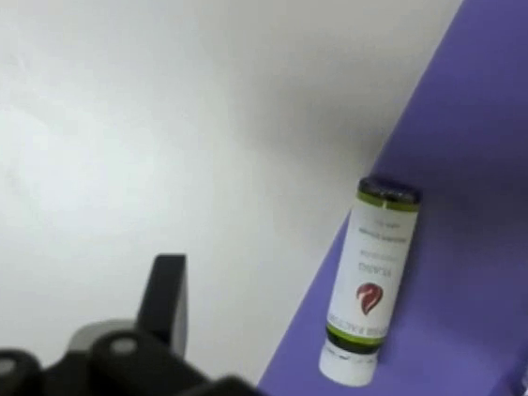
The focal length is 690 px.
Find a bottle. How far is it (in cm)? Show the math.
Pixel: (367, 277)
Edges: (341, 384), (392, 182)
Size in the image = sqrt((392 - 341)**2 + (384 - 182)**2) = 208 px
Actual size ~ 8.2 cm
Depth = focal length * actual size / size in the image = 690 * 8.2 / 208 = 27.2 cm
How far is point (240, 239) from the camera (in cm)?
28.0
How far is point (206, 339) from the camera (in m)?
0.291
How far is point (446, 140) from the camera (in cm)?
26.5
